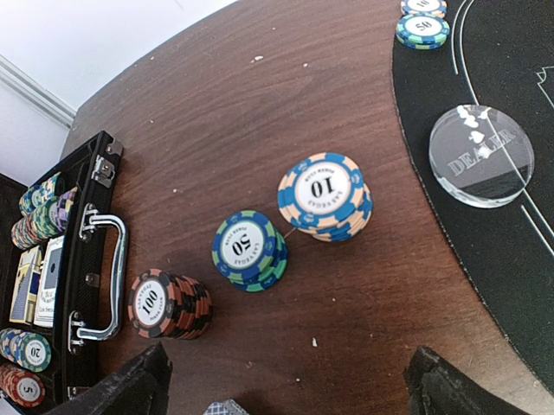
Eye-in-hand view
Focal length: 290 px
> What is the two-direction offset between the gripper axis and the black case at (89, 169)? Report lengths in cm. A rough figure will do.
19 cm to the left; 3 cm up
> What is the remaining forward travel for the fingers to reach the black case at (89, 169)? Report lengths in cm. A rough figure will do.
16 cm
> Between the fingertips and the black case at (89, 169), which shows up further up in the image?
the black case at (89, 169)
